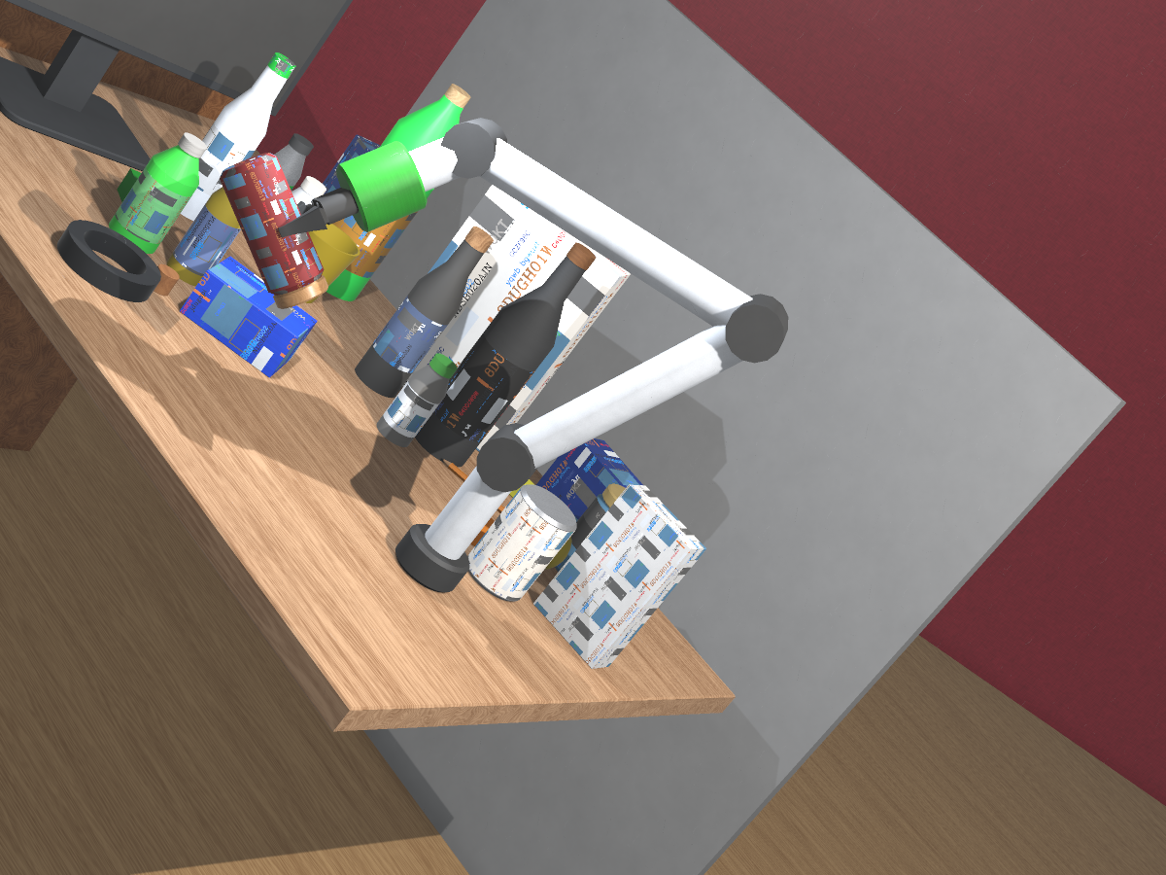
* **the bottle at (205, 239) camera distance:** 2.1 m.
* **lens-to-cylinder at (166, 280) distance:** 2.0 m.
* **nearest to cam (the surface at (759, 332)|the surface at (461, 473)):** The surface at (759, 332).
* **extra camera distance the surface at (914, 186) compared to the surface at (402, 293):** 1.8 m.
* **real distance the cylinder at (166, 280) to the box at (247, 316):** 0.1 m.
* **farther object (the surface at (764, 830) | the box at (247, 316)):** The surface at (764, 830).
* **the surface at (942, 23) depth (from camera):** 4.6 m.
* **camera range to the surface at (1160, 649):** 5.2 m.
